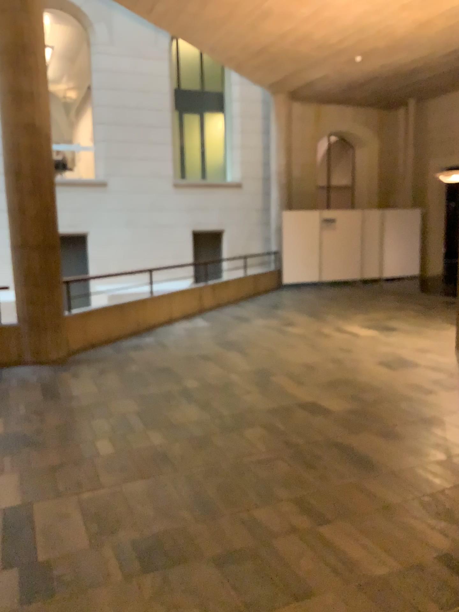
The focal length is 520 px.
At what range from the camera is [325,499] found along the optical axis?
115 inches

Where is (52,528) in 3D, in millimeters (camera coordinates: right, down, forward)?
(-935, 1178, 2719)

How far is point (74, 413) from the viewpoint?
4359mm

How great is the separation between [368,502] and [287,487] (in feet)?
1.55

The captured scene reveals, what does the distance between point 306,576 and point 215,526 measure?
58 cm

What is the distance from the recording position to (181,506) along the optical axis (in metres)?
2.90

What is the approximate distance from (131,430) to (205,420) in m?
0.59

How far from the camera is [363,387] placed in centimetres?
482

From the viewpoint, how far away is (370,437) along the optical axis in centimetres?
376

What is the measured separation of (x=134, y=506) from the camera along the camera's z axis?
291 cm

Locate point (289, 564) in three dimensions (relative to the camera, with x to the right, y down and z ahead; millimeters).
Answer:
(271, 1197, 2381)

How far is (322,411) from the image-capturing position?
429 centimetres

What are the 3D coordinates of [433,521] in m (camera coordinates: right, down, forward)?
(1.05, 1.12, 2.68)

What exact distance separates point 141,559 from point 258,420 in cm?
183

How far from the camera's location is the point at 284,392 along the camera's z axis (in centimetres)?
477

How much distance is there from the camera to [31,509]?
2.91 m
